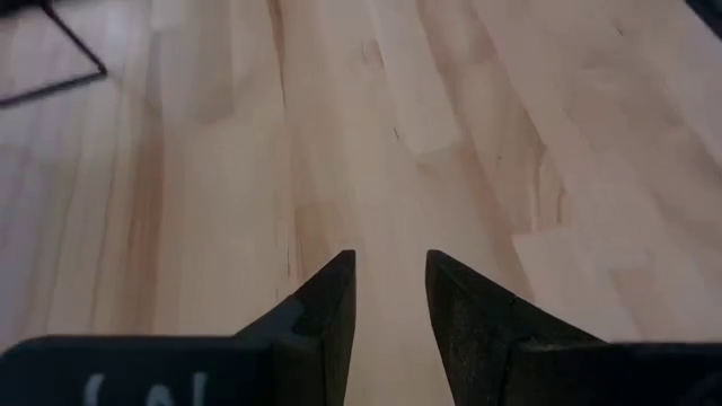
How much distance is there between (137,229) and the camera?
287 millimetres

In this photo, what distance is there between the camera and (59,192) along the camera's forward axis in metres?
0.318

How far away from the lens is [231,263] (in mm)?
261

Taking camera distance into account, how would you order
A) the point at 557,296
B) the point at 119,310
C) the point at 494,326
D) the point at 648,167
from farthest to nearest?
the point at 119,310 → the point at 648,167 → the point at 557,296 → the point at 494,326

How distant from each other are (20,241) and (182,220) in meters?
0.147

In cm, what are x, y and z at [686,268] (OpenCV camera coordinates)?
(18.8, 3.6, 21.0)

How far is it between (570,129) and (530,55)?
0.246 feet

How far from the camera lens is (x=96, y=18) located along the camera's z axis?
421 mm

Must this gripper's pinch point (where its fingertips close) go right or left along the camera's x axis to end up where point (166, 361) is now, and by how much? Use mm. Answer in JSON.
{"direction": "left", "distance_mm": 29}

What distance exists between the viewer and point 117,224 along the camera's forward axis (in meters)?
0.292

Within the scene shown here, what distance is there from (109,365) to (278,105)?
11.98 inches

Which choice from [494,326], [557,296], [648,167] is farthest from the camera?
[648,167]

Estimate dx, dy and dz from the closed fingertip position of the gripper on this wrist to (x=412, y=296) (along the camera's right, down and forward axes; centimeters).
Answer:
(2.1, 3.7, 12.0)

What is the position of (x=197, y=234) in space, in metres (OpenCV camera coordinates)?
(-0.125, 0.021, 0.276)

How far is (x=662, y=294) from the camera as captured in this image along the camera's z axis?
206mm

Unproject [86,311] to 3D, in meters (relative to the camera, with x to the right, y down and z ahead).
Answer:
(-0.203, 0.077, 0.264)

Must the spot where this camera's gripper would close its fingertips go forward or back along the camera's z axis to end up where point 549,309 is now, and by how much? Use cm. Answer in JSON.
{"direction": "forward", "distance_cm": 10.4}

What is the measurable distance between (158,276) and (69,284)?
0.248 feet

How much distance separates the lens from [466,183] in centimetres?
25.6

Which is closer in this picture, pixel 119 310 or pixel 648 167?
pixel 648 167

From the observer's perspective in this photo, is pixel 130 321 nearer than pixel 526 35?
Yes

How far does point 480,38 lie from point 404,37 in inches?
2.56

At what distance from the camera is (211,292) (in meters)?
0.254

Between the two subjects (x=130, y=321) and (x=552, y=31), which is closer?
(x=130, y=321)

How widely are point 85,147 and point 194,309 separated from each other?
8.21 inches

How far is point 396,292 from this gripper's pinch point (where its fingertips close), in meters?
0.129

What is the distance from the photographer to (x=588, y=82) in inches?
10.75
